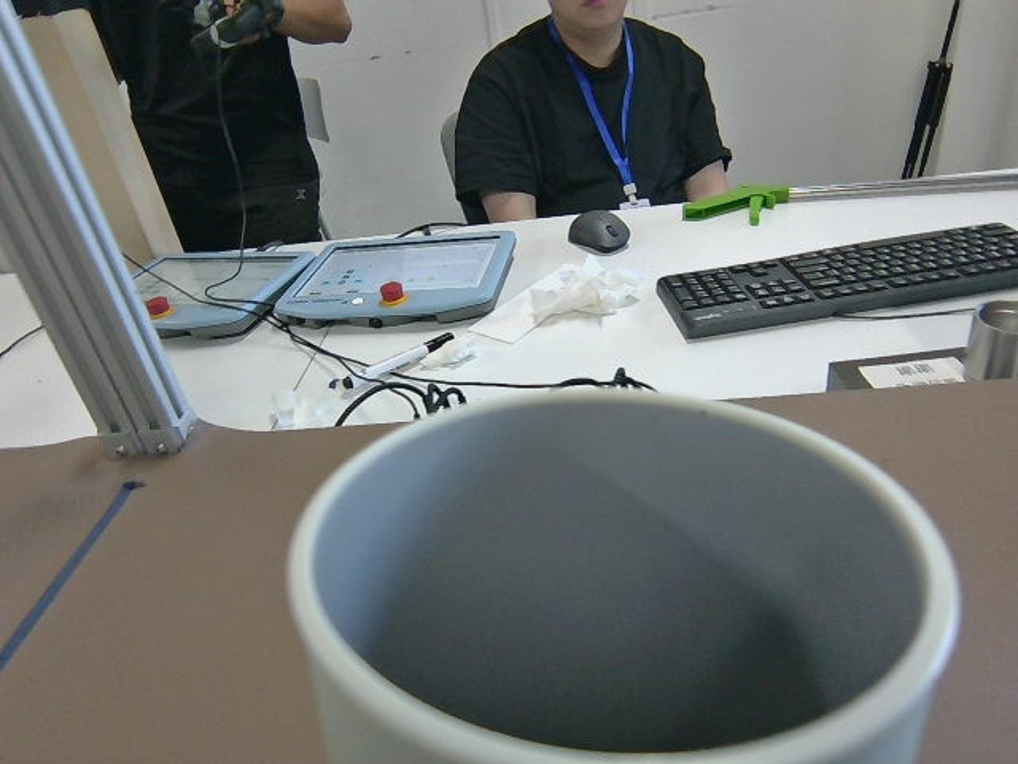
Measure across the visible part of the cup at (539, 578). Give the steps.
Physical size ≈ 8.8 cm
Edges: (288, 578), (956, 578)
Apparent size = 956 - 288 = 668 px
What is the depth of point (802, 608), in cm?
12.5
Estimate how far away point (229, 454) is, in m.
0.565
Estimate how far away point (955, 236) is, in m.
0.896
